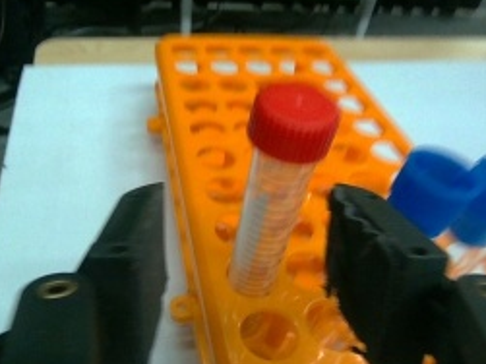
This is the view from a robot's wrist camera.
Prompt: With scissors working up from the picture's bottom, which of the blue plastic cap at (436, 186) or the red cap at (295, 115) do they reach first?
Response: the blue plastic cap

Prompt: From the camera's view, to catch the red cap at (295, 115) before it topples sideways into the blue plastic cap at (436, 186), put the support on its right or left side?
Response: right

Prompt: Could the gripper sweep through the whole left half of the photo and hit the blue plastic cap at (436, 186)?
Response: no

